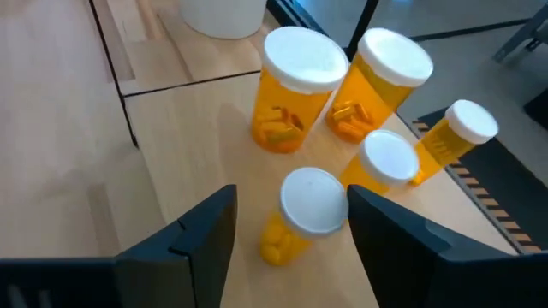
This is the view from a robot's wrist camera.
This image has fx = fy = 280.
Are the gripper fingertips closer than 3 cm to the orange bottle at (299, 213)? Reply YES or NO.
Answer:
YES
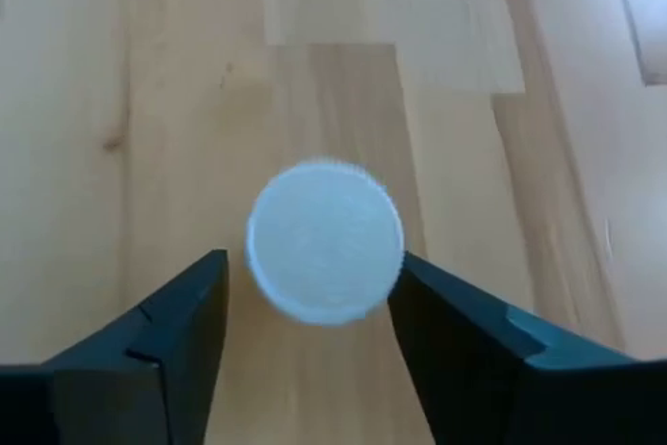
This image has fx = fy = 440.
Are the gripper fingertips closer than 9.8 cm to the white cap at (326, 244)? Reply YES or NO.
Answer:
YES
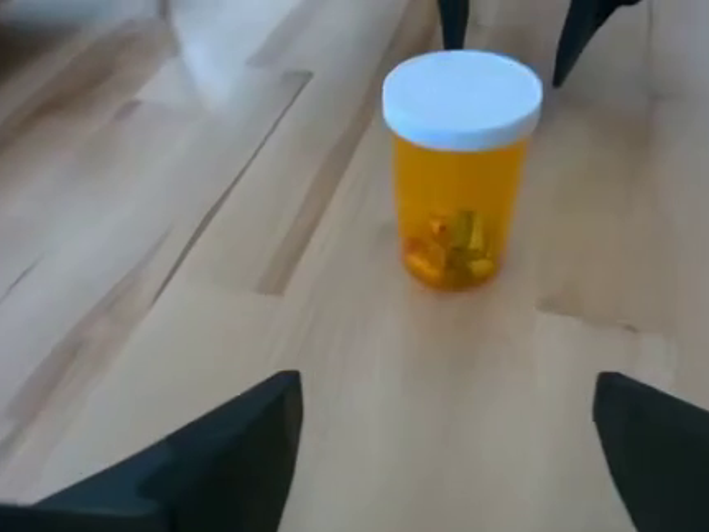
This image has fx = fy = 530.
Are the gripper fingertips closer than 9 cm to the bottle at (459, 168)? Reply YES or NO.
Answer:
YES
